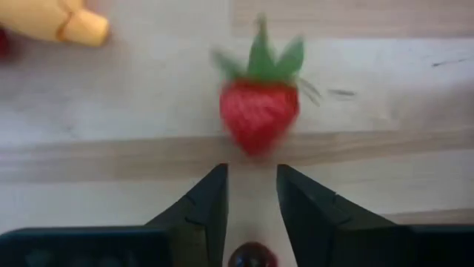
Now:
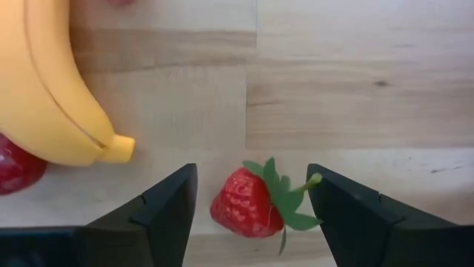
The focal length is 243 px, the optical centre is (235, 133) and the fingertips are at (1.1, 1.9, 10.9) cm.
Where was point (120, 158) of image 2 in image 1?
[87, 36]
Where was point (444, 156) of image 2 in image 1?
[447, 47]
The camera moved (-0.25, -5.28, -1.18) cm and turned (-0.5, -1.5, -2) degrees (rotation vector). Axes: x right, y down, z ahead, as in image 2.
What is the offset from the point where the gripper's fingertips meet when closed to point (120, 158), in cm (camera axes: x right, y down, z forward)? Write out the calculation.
Same point in image 1: (87, 36)
Lens distortion: small
Corrected for the turn = (87, 36) rotated by (0.5, 1.5, 2) degrees = (99, 30)
Parallax in y = 30 − 158 = -128 px
Pixels from centre = 30 − 133 = -103 px
Depth = (focal length × move down − pixels from centre × move ahead) / parallax = (243 × (-5.28) − (-103) × (-1.18)) / (-128) = (-1283.04 − 121.54) / (-128) = -1404.58 / (-128) = 11.0 cm
Right of the camera = (x − centre x) × depth / focal length = (120 − 235) × 11.0 / 243 = -5.2 cm
Down from the camera = (y − centre y) × depth / focal length = (158 − 133) × 11.0 / 243 = 1.1 cm
From the fingertips = (right, down, depth) − fingertips = (-5.2, 1.1, 11.0) − (1.1, 1.9, 10.9) = (-6.3, -0.8, 0.1) cm
Would closing now pinch that exact spot? no
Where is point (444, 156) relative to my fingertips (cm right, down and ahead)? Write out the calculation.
Same point in image 1: (447, 47)
Lens distortion: small
Corrected for the turn = (447, 47) rotated by (0.5, 1.5, 2) degrees = (462, 50)
Parallax in y = 50 − 156 = -106 px
Pixels from centre = 50 − 133 = -83 px
Depth = (focal length × move down − pixels from centre × move ahead) / parallax = (243 × (-5.28) − (-83) × (-1.18)) / (-106) = (-1283.04 − 97.94) / (-106) = -1380.98 / (-106) = 13.0 cm
Right of the camera = (x − centre x) × depth / focal length = (444 − 235) × 13.0 / 243 = 11.2 cm
Down from the camera = (y − centre y) × depth / focal length = (156 − 133) × 13.0 / 243 = 1.2 cm
From the fingertips = (right, down, depth) − fingertips = (11.2, 1.2, 13.0) − (1.1, 1.9, 10.9) = (10.1, -0.7, 2.1) cm
Would closing now pinch that exact spot? no
